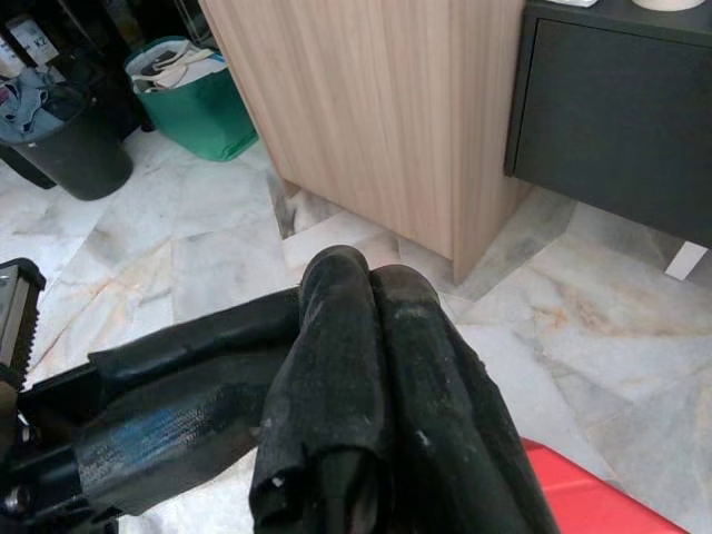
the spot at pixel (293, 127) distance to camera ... 991 mm
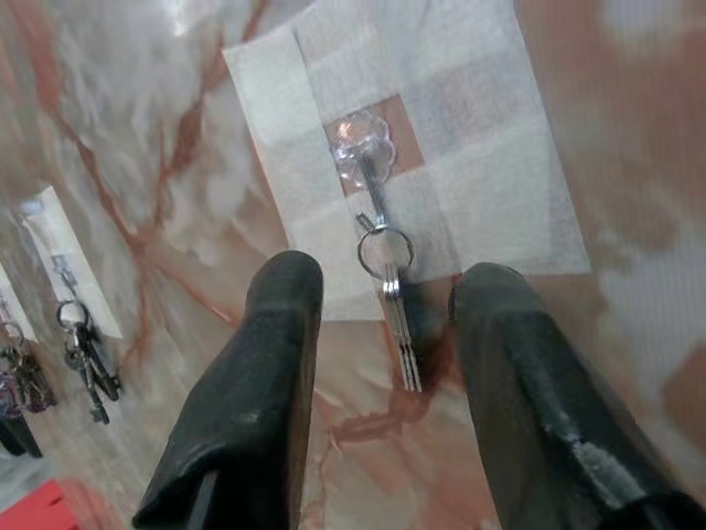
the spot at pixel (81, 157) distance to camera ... 263 mm
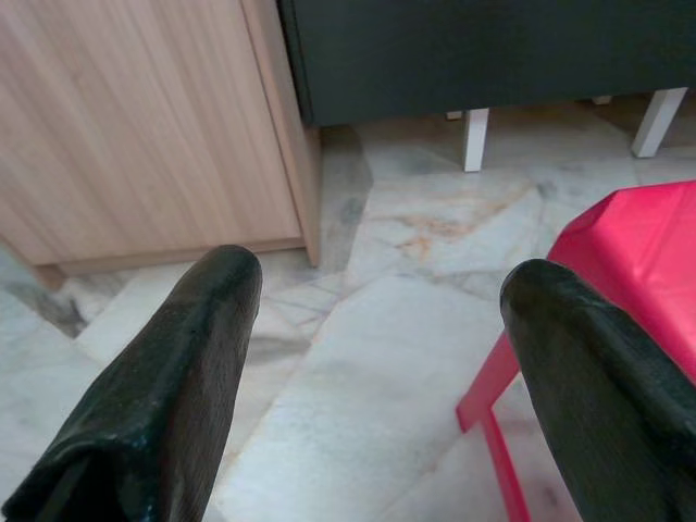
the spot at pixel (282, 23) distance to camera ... 706 mm
